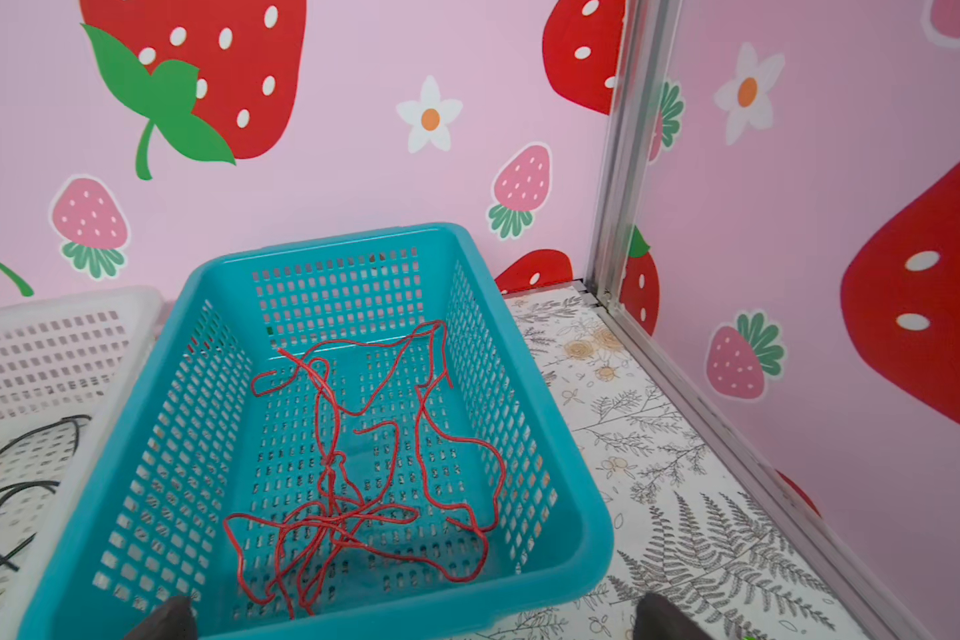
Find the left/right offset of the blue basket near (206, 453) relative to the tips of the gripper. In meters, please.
0.160 left
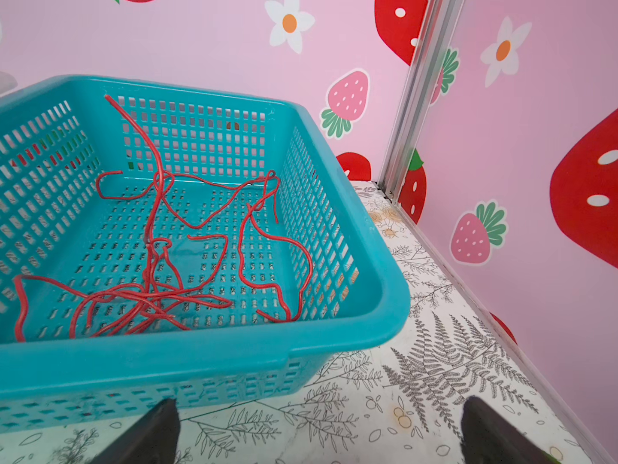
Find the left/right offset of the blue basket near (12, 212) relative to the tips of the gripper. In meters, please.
0.225 left
